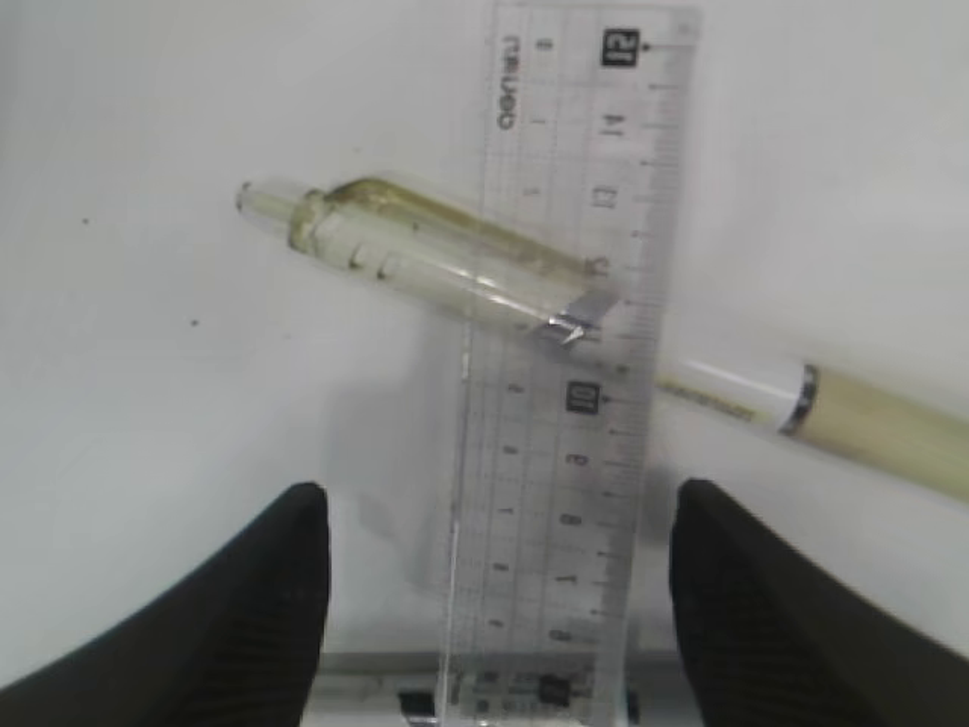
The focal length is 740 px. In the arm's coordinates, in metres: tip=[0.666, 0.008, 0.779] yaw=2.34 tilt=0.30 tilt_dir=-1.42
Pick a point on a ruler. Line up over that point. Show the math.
Ruler: at (586, 82)
Going straight down, the gripper lands at: (513, 507)
Error right in the picture ≈ 0.010 m
Error up in the picture ≈ 0.071 m
Picture right, in the arm's axes = (cos(yaw), sin(yaw)) = (cos(2.34), sin(2.34)) = (-0.696, 0.718)
Picture up, in the arm's axes = (-sin(yaw), cos(yaw)) = (-0.718, -0.696)
Move = error right × picture right + error up × picture up = 0.010 × (-0.696, 0.718) + 0.071 × (-0.718, -0.696) = (-0.058, -0.042) m
New position = tip + move = (0.666, 0.008) + (-0.058, -0.042) = (0.608, -0.034) m
Distance to move = √((-0.058)² + (-0.042)²) = 0.072 m
Lined up already (within 0.02 m)? 0.072 ≥ 0.02, so no
